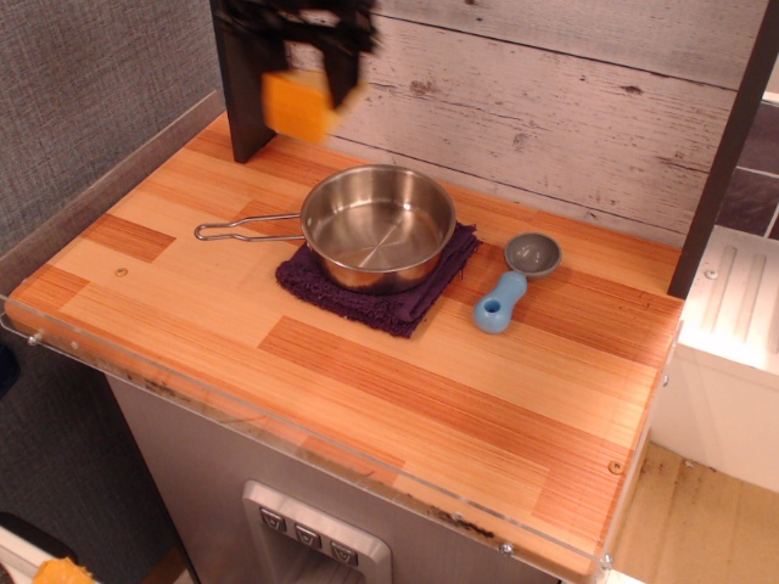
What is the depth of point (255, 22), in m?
0.424
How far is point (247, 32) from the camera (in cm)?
42.0
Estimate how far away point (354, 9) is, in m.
0.386
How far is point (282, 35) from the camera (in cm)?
42.3
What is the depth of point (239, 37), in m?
0.426
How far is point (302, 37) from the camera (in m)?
0.418
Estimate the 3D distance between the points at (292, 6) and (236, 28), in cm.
4.4
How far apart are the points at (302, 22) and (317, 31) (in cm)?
1.4
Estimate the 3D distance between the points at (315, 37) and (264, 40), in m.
0.038
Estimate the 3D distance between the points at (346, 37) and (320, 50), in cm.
1.6
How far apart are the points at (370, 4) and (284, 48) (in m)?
0.086
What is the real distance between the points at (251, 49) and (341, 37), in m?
0.062
